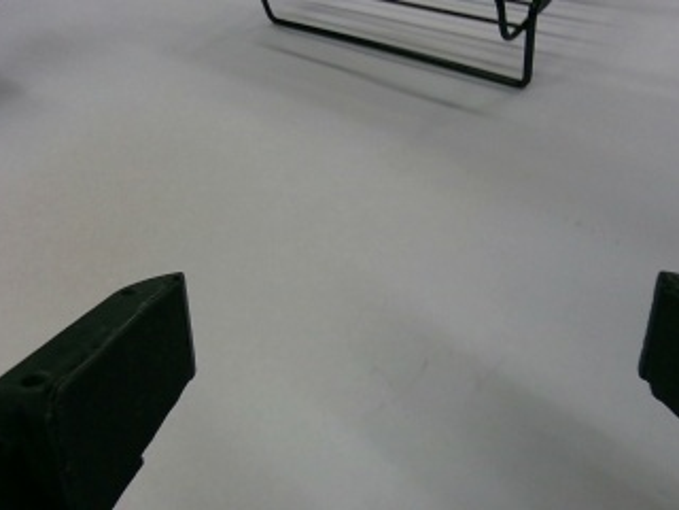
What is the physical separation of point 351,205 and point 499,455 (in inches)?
4.63

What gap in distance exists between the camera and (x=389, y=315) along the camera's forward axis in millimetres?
168

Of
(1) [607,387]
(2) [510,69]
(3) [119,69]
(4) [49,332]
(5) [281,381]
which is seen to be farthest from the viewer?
(3) [119,69]

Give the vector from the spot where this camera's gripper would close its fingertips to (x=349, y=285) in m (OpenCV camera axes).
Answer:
(-0.013, 0.006, 0.069)

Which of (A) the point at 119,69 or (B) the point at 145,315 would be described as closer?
(B) the point at 145,315

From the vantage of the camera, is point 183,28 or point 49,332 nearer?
point 49,332

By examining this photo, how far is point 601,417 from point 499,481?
35mm

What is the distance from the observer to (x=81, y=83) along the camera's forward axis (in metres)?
0.347

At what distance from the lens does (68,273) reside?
0.741ft

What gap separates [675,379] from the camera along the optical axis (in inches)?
3.09

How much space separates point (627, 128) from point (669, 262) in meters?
0.072

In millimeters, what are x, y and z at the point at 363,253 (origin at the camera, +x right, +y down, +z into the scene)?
(10, 0, 188)

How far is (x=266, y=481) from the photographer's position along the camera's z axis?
0.473 feet

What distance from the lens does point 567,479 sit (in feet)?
0.401

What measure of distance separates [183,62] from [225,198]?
155 mm

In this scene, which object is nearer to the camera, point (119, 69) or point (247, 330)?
point (247, 330)

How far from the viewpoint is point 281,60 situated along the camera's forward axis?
0.298 metres

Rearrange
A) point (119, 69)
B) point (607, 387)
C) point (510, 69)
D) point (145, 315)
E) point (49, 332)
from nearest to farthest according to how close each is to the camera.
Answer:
point (145, 315) → point (607, 387) → point (49, 332) → point (510, 69) → point (119, 69)

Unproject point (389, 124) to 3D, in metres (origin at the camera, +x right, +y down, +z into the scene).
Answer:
(0.026, -0.066, 0.233)

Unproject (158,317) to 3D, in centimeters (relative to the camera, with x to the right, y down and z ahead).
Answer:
(-3.1, 1.1, 8.2)

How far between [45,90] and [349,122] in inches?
10.03

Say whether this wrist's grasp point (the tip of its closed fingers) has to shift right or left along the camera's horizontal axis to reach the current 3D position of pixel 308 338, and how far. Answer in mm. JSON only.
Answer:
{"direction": "left", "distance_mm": 28}

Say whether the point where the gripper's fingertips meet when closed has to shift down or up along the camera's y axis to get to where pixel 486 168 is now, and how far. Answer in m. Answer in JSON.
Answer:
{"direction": "up", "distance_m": 0.044}

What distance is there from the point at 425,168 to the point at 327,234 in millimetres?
54

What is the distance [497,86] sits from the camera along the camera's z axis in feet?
0.755

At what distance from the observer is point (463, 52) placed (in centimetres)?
25.5

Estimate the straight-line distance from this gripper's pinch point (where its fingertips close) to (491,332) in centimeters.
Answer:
5.8
